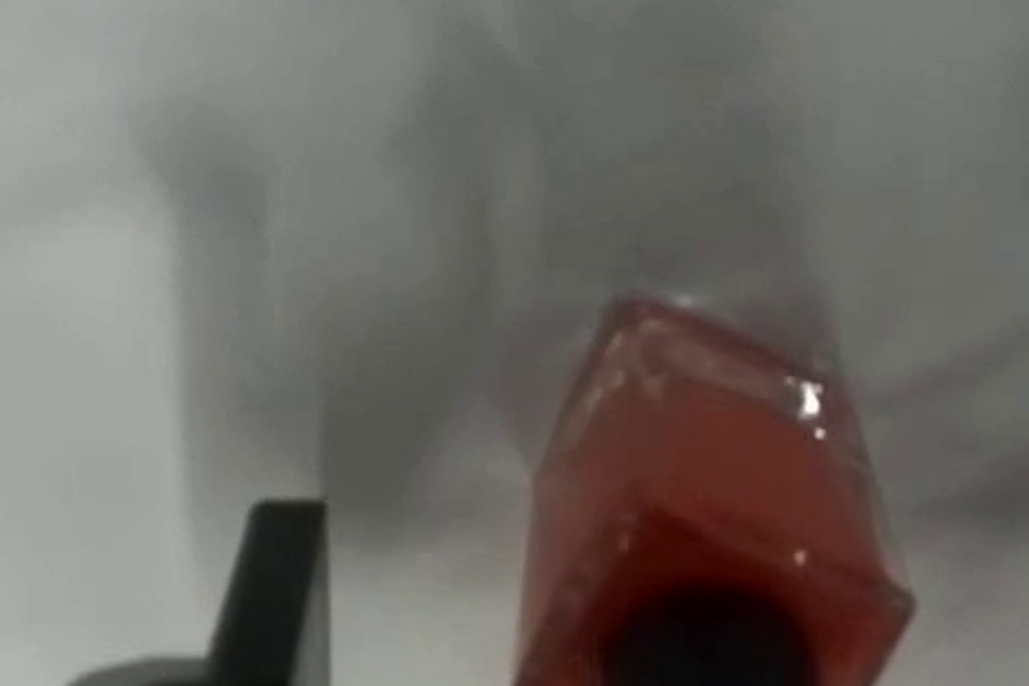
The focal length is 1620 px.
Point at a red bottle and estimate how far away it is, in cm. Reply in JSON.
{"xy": [702, 492], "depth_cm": 13.3}
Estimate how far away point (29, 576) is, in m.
0.188
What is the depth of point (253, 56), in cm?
16.2
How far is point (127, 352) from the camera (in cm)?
17.6
